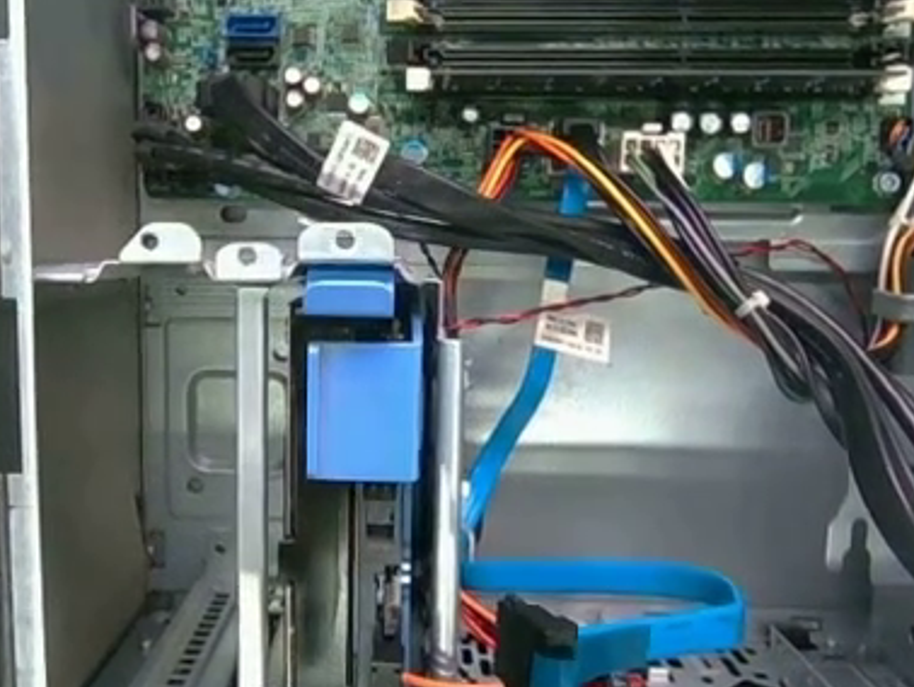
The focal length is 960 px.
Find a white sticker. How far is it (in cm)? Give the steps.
Pixel: (354, 160)
Opposite edges: (336, 195), (368, 132)
Apparent span = √((368 - 336)² + (195 - 132)²) = 71 px
Actual span ≈ 1.9 cm
Distance from the camera = focal length × actual span / apparent span = 960 × 1.9 / 71 = 25.7 cm
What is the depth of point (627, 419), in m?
0.337
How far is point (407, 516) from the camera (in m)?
0.189
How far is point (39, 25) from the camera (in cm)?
22.8
